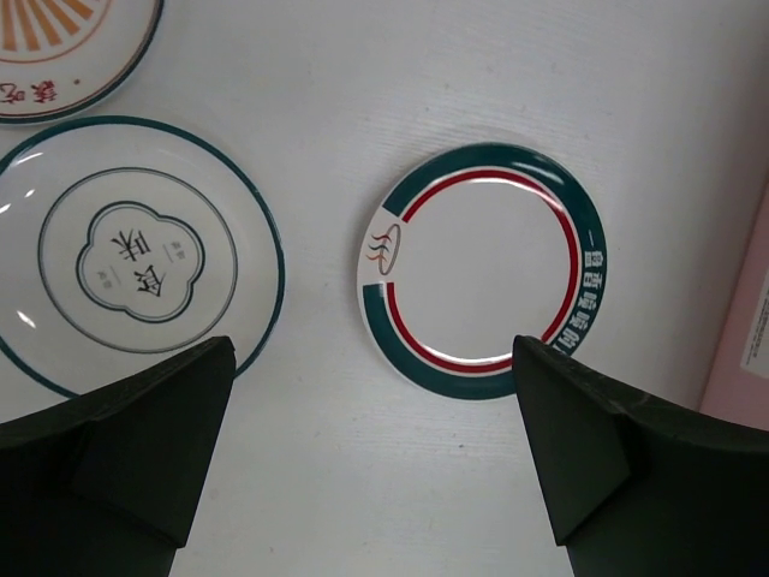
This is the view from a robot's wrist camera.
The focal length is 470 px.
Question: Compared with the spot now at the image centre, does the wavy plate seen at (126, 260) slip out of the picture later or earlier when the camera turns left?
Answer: Later.

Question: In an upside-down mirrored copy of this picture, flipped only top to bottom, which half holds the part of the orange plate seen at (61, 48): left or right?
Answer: Left.

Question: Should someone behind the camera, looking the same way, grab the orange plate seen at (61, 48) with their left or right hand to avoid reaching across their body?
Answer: Left.

